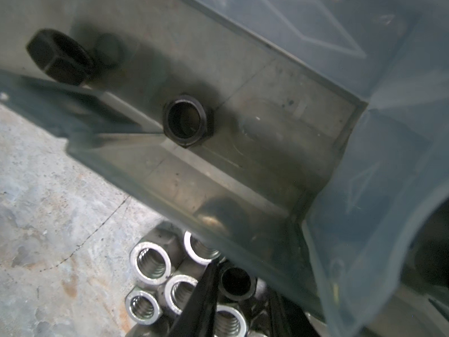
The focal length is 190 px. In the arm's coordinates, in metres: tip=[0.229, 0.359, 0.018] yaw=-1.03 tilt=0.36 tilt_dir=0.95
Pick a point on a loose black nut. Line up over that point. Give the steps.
Loose black nut: at (236, 284)
Spot straight below the gripper: (239, 271)
Error right in the image ~ -0.001 m
Error up in the image ~ -0.008 m
Image right, in the arm's axes = (cos(yaw), sin(yaw)) = (cos(-1.03), sin(-1.03)) = (0.515, -0.857)
Image up, in the arm's axes = (-sin(yaw), cos(yaw)) = (0.857, 0.515)
Move = error right * image right + error up * image up = -0.001 * (0.515, -0.857) + (-0.008) * (0.857, 0.515) = (-0.007, -0.003) m
New position = tip + move = (0.229, 0.359) + (-0.007, -0.003) = (0.222, 0.356) m
Distance to move = sqrt((-0.007)**2 + (-0.003)**2) = 0.008 m
Already lined up (within 0.02 m)? 0.008 < 0.02, so yes
